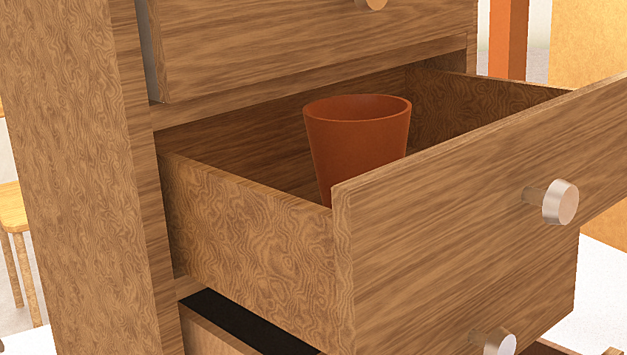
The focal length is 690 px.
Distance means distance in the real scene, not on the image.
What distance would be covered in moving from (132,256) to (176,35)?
147mm

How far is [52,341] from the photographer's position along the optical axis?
2.769ft

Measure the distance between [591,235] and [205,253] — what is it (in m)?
0.919

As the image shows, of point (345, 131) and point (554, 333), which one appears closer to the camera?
point (345, 131)

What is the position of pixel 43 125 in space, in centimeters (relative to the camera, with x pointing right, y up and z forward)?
(-19.4, 3.8, 50.0)

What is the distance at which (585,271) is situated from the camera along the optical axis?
3.046 feet

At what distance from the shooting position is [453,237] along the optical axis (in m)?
0.377

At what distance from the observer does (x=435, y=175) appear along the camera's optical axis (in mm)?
354

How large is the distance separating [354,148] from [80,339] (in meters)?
0.287

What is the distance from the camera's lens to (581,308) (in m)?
0.844

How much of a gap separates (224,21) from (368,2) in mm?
101

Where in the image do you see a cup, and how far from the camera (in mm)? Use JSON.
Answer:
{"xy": [355, 139], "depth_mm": 471}

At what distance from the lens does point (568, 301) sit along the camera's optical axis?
0.586 meters

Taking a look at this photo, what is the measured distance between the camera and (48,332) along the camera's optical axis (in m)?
0.864

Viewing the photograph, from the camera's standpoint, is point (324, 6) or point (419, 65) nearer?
point (324, 6)

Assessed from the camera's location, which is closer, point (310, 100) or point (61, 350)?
point (310, 100)

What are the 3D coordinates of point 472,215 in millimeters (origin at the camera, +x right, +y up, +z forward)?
(88, -21, 385)

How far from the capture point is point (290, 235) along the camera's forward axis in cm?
35.8
